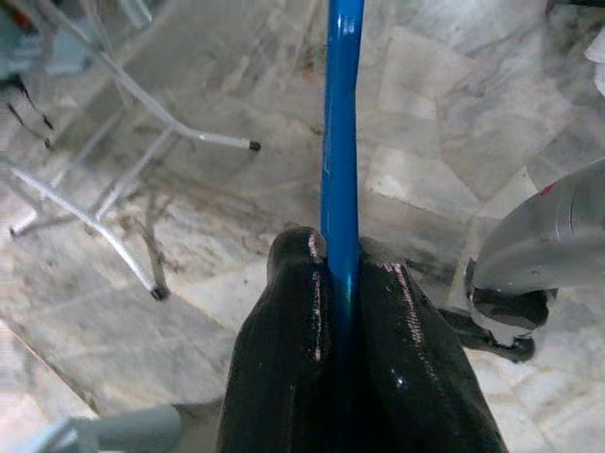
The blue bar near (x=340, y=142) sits 92 mm from the camera.
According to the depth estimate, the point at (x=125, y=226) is 1052 mm from the camera.
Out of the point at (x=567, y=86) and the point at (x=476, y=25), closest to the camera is the point at (x=567, y=86).
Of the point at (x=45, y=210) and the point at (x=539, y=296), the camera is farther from the point at (x=45, y=210).
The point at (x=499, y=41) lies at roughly 1137 mm from the camera.
